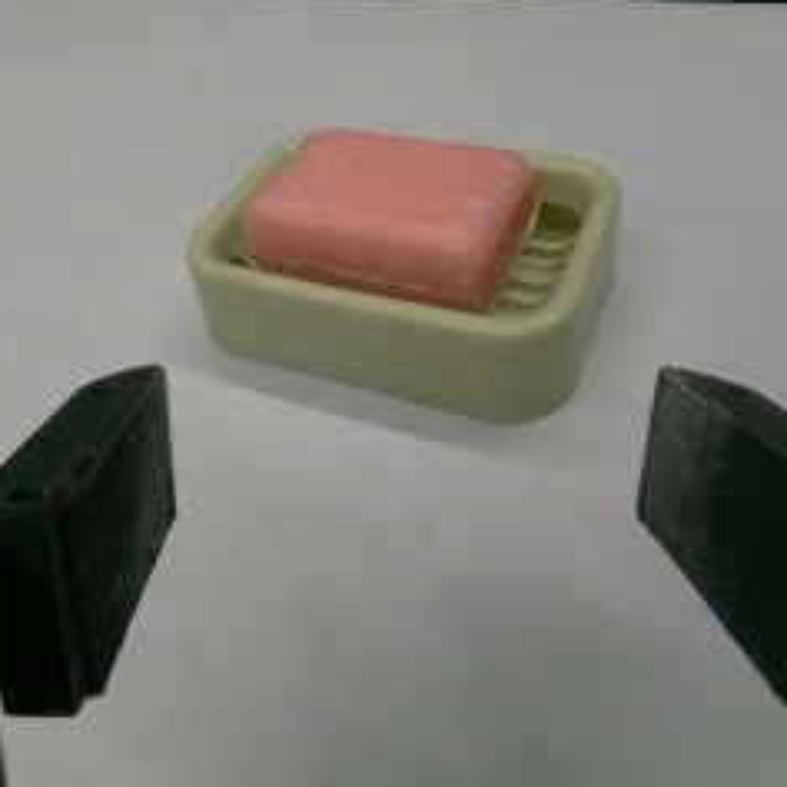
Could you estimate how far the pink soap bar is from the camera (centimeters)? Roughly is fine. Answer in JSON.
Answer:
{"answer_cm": 20}
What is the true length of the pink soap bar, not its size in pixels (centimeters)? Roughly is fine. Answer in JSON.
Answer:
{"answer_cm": 8}
